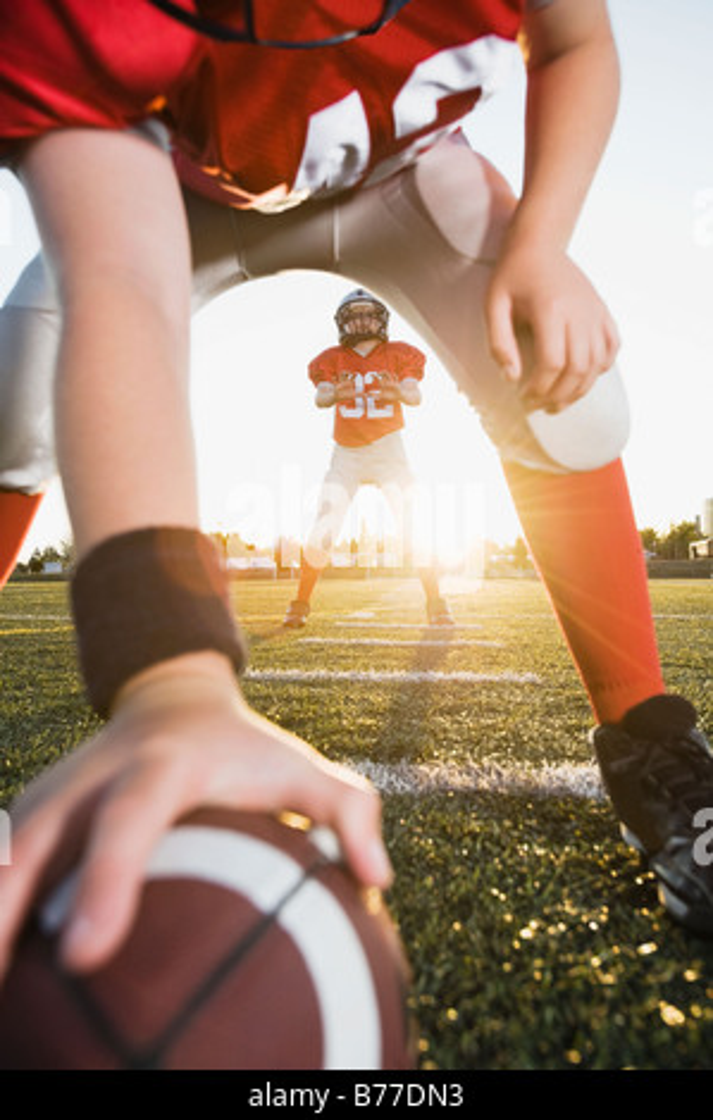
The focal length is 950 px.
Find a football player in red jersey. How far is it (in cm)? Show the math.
Location: (366, 439)
Endpoints: (304, 625), (368, 291)
Apparent size = sqrt((368 - 304)^2 + (625 - 291)^2) = 340 px
Real size: about 140.9 cm
Depth = focal length * real size / apparent size = 950 * 140.9 / 340 = 393.7 cm
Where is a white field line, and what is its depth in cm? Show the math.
Location: (387, 677)
Endpoints: (244, 675), (540, 677)
Apparent size = sqrt((540 - 244)^2 + (677 - 675)^2) = 296 px
Real size: about 65.5 cm
Depth = focal length * real size / apparent size = 950 * 65.5 / 296 = 210.2 cm
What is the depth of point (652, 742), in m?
0.963
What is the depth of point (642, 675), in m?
0.981
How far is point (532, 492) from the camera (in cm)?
99.0
